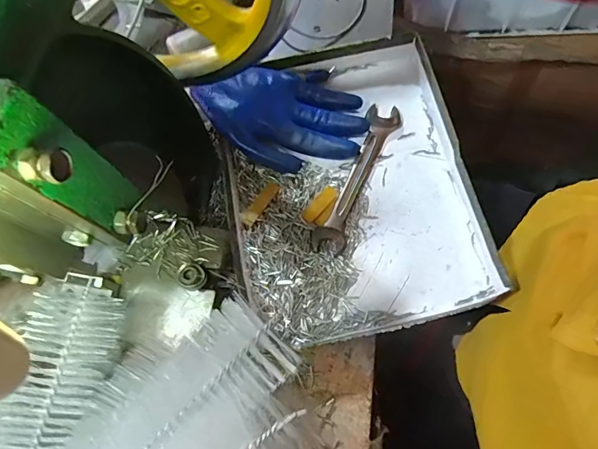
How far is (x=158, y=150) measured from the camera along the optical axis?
1.287ft

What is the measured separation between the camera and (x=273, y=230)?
427 millimetres

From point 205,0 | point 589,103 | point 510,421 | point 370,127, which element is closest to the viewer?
point 205,0

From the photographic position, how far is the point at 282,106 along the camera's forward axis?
0.443 m

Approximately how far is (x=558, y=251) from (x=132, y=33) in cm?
53.9

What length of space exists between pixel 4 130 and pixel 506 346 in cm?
39.6

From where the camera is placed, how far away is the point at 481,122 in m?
1.023

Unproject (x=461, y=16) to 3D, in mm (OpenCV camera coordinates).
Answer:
(308, -394, 797)

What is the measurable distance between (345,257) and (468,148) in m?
0.809

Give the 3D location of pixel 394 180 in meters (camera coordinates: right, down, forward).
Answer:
(0.100, -0.046, 0.443)

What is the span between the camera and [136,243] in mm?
380

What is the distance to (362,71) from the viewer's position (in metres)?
0.487

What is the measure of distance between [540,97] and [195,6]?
87.8 cm

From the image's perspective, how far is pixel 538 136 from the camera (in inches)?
40.01

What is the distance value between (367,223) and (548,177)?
0.890 m

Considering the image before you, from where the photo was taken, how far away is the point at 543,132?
3.281ft

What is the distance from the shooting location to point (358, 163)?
44.5 centimetres

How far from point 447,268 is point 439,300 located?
3.3 cm

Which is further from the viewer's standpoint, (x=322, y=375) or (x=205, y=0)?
(x=322, y=375)

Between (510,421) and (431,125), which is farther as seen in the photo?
(431,125)

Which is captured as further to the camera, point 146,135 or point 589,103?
point 589,103

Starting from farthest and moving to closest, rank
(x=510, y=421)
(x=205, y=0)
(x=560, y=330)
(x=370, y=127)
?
1. (x=370, y=127)
2. (x=510, y=421)
3. (x=205, y=0)
4. (x=560, y=330)

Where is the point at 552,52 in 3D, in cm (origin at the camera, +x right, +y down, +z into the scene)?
(48.0, -32.7, 78.6)
